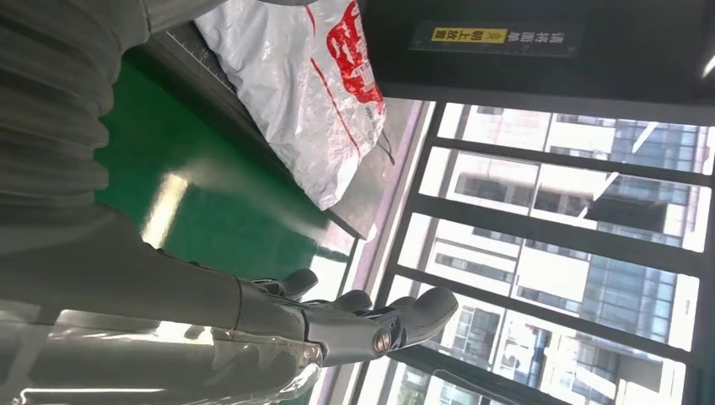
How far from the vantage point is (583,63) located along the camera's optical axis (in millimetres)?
399

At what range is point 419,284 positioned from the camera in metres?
2.927

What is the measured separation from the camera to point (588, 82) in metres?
0.392

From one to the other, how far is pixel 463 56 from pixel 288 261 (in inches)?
17.26

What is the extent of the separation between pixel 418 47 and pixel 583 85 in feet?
0.670

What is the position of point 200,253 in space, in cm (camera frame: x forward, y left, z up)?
(47.7, 20.5, -6.1)

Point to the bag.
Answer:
(303, 94)

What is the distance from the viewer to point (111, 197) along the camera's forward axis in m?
0.360

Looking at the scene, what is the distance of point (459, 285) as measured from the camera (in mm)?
2824

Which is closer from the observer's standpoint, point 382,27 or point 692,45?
point 692,45

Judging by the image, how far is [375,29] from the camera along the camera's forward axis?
1.686ft

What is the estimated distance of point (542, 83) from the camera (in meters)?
0.410

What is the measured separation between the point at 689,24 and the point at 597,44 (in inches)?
3.13

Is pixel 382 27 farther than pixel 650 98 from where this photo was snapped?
Yes

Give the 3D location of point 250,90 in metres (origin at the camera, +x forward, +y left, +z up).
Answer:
(0.359, 0.104, 0.116)

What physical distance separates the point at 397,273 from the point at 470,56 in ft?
8.811

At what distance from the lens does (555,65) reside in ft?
1.347
